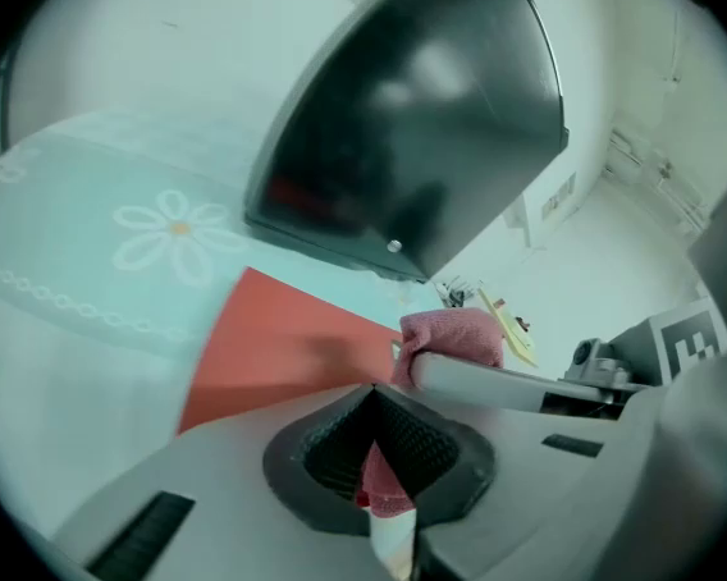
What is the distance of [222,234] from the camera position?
19.6cm

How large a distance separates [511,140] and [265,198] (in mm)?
339

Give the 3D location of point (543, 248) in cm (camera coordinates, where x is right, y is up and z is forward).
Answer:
(219.2, 50.1, 178.3)

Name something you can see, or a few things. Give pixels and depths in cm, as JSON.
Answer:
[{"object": "cloth", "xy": [451, 339], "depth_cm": 9.9}, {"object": "book", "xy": [284, 342], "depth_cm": 13.9}]

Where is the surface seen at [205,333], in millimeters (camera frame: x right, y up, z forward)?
(-125, -34, 129)

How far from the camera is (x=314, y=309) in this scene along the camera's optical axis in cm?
17.5

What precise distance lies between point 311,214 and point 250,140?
0.450 meters

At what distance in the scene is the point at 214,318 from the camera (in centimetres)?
14.1

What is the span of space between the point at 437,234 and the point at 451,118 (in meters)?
0.185

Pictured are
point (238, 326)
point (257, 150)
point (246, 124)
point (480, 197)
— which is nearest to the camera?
point (238, 326)

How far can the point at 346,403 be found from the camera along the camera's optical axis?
0.280ft

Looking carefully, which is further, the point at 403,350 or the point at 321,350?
the point at 321,350

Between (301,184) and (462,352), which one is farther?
(301,184)

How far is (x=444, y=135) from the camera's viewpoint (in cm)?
17.4

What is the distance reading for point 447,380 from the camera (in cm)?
8.7

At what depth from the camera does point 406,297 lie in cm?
36.6

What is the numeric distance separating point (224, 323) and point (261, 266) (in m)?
0.106

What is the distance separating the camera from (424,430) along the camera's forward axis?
0.208 feet
